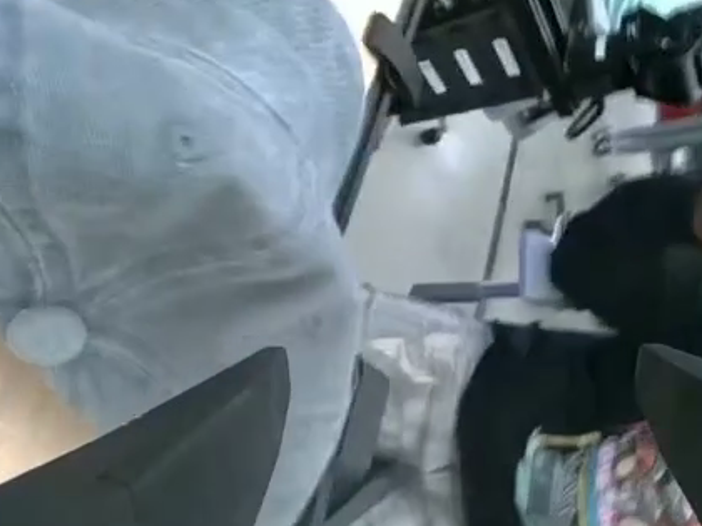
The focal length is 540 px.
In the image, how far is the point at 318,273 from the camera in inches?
5.86

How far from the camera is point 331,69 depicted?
8.98 inches

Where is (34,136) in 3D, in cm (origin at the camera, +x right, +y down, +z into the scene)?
(-6.6, -2.7, 12.1)

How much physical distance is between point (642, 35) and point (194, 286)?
0.527m

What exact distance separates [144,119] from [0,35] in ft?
0.100

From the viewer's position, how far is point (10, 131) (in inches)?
4.73

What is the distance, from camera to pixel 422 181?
6.097 feet

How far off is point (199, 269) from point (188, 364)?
0.100 ft

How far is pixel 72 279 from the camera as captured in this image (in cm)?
14.0

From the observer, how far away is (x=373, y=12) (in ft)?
1.087

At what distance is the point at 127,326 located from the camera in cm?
14.9

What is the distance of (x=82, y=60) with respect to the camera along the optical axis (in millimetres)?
120

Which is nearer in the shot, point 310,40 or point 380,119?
point 310,40

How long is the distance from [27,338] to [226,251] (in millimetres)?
54

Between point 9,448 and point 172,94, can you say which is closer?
point 172,94

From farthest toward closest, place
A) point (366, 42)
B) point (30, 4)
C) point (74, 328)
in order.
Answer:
point (366, 42) → point (74, 328) → point (30, 4)

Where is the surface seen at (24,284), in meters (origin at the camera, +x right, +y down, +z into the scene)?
(-0.079, 0.005, 0.139)

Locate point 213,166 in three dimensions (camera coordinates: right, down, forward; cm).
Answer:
(-3.1, -2.2, 12.6)

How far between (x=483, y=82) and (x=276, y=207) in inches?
19.71

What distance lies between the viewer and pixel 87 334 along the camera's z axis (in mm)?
148

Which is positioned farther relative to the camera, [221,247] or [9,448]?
[9,448]

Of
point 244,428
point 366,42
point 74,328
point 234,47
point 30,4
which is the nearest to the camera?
point 244,428

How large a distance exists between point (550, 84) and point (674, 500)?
40.9cm
